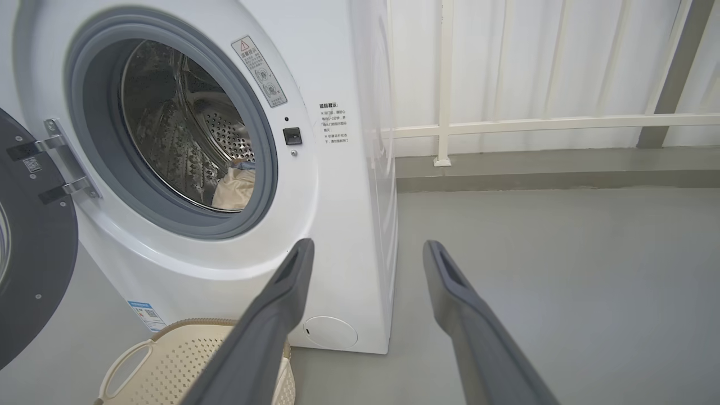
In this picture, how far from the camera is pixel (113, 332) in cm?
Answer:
66.7 cm
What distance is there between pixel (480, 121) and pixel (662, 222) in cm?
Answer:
65.7 cm
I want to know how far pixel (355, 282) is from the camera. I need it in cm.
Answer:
43.4 cm
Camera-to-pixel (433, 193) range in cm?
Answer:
109.9 cm
